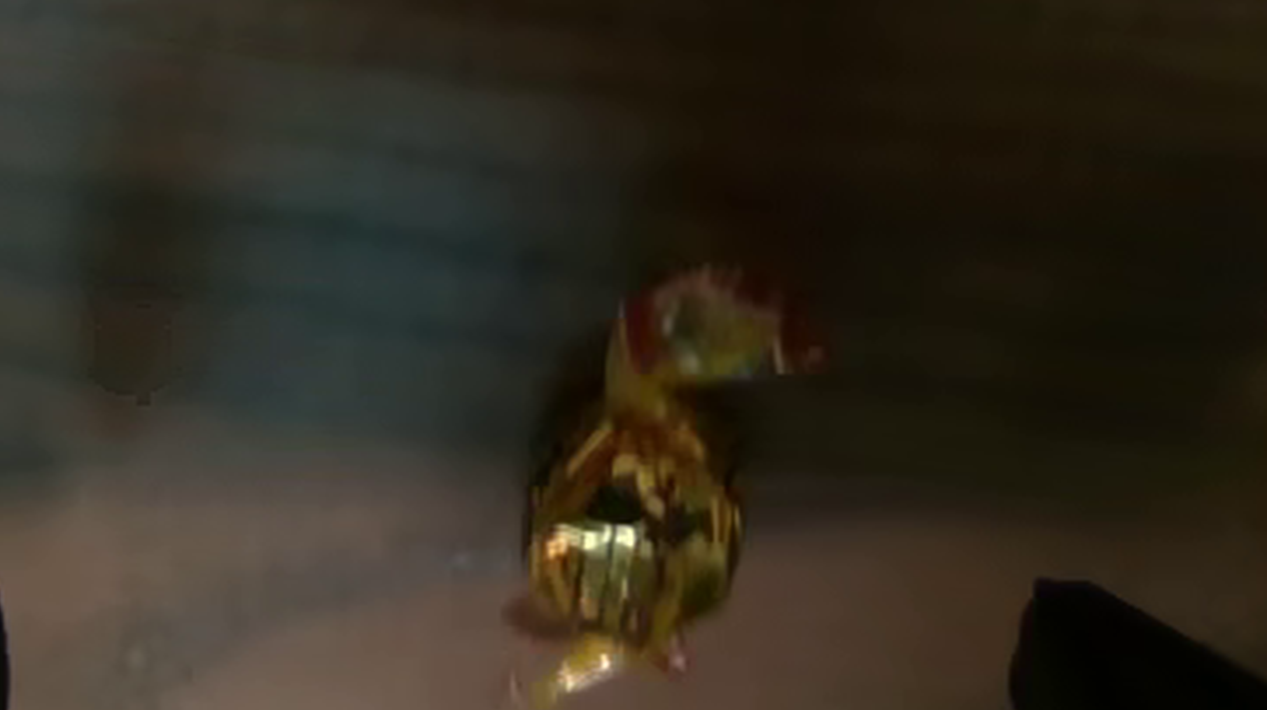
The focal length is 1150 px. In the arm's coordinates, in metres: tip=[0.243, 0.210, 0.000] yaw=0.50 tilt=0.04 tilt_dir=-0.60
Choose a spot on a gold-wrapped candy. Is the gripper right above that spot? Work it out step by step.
Gold-wrapped candy: at (631, 508)
Spot straight below the gripper: (525, 561)
Error right in the picture ≈ 0.009 m
Error up in the picture ≈ 0.006 m
Picture right, in the arm's axes = (cos(yaw), sin(yaw)) = (cos(0.50), sin(0.50)) = (0.878, 0.479)
Picture up, in the arm's axes = (-sin(yaw), cos(yaw)) = (-0.479, 0.878)
Move = error right × picture right + error up × picture up = 0.009 × (0.878, 0.479) + 0.006 × (-0.479, 0.878) = (0.005, 0.010) m
Goal = tip + move = (0.243, 0.210) + (0.005, 0.010) = (0.248, 0.220) m
Length of the move = √(0.005² + 0.010²) = 0.011 m
Lined up (within 0.02 m)? 0.011 < 0.02, so yes
